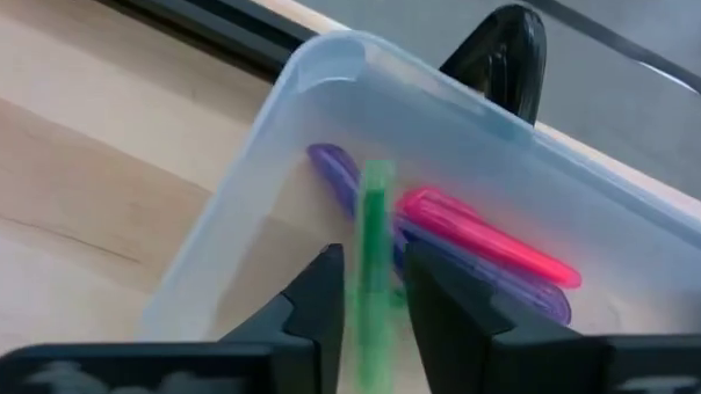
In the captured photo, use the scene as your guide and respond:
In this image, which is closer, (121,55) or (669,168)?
(121,55)

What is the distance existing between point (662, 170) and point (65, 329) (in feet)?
5.335

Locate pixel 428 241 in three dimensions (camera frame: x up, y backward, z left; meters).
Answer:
(-0.018, -0.152, -0.031)

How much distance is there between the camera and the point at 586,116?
4.131 ft

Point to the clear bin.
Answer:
[359,97]

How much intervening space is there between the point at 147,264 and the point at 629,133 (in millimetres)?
1548

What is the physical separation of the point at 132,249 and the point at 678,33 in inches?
75.07

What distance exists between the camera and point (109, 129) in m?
0.144

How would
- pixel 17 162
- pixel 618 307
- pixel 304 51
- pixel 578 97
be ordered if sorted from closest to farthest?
pixel 304 51, pixel 17 162, pixel 618 307, pixel 578 97

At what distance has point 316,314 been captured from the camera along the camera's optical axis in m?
0.066

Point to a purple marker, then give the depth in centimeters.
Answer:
[347,177], 15.2 centimeters

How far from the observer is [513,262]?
0.503 ft

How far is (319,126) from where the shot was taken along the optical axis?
154mm

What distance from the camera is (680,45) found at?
1390 millimetres

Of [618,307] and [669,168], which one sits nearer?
[618,307]

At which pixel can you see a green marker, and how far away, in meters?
(375,282), 0.143 meters

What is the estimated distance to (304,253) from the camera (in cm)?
14.9

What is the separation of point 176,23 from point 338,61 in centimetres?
9.1

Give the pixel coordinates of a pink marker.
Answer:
(485, 243)

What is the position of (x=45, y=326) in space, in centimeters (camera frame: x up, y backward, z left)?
(-4.4, -12.6, 10.4)

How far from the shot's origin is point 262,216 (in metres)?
0.148
